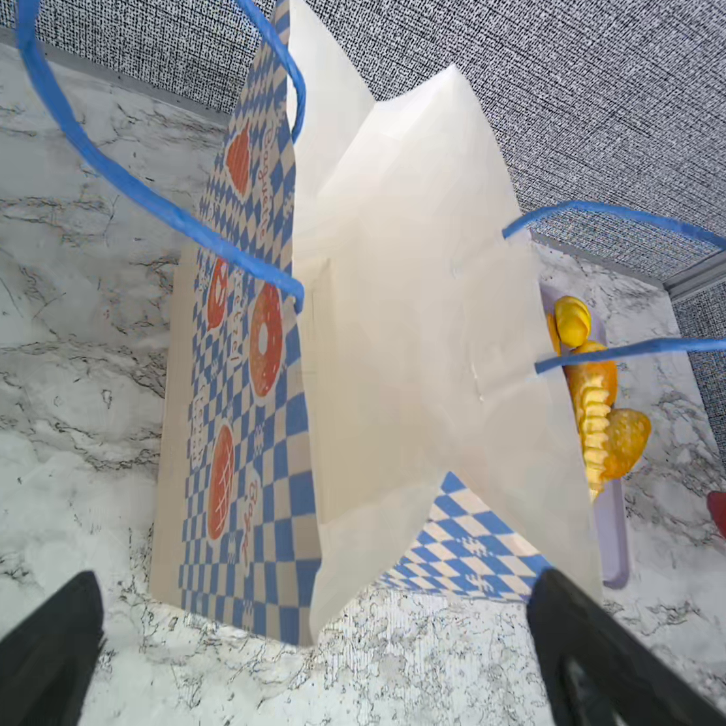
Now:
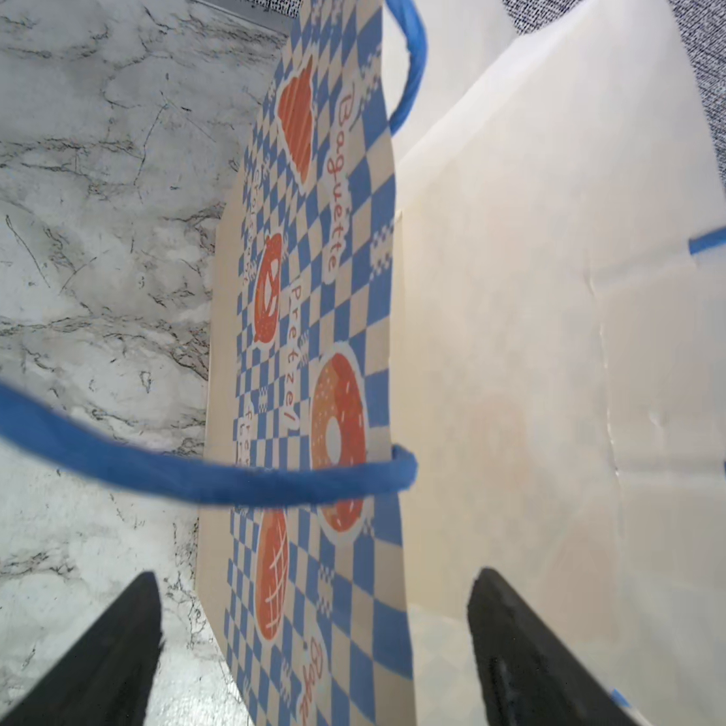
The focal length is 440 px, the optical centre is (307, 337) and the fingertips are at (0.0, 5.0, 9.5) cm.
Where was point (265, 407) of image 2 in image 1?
[216, 373]
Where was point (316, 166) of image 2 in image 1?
[251, 181]
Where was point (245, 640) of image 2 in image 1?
[198, 563]
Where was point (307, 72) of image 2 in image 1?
[246, 129]
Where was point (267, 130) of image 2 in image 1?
[217, 177]
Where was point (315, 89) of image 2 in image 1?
[251, 135]
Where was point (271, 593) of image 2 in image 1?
[219, 502]
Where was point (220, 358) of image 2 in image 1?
[176, 371]
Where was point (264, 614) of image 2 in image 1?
[214, 522]
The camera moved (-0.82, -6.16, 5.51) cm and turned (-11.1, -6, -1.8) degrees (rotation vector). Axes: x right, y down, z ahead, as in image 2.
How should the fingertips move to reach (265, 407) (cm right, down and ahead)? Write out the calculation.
Match in image 1: (216, 373)
Lens distortion: small
Without the rotation = (216, 373) rotated by (11.1, 6, 1.8) degrees = (263, 285)
Disparity in y = 285 - 407 = -122 px
Pixels from centre = 285 - 337 = -52 px
Depth = (focal length × move down - pixels from centre × move ahead) / disparity = (440 × (-6.16) - (-52) × 5.51) / (-122) = (-2710.4 - (-286.52)) / (-122) = -2423.88 / (-122) = 19.9 cm
Right of the camera ≈ -1.9 cm
Down from the camera ≈ 3.0 cm
Offset = (right, down, depth) - fingertips = (-1.9, 3.0, 19.9) - (0.0, 5.0, 9.5) = (-1.9, -2.0, 10.4) cm
Would the fingertips close on that exact spot? no
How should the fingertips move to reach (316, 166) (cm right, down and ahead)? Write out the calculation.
Match in image 1: (251, 181)
Lens distortion: small
Without the rotation = (251, 181) rotated by (11.1, 6, 1.8) degrees = (301, 77)
Disparity in y = 77 - 166 = -89 px
Pixels from centre = 77 - 337 = -260 px
Depth = (focal length × move down - pixels from centre × move ahead) / disparity = (440 × (-6.16) - (-260) × 5.51) / (-89) = (-2710.4 - (-1432.6)) / (-89) = -1277.8 / (-89) = 14.4 cm
Right of the camera ≈ 0.3 cm
Down from the camera ≈ -5.2 cm
Offset = (right, down, depth) - fingertips = (0.3, -5.2, 14.4) - (0.0, 5.0, 9.5) = (0.3, -10.2, 4.9) cm
Would the fingertips close on that exact spot? no
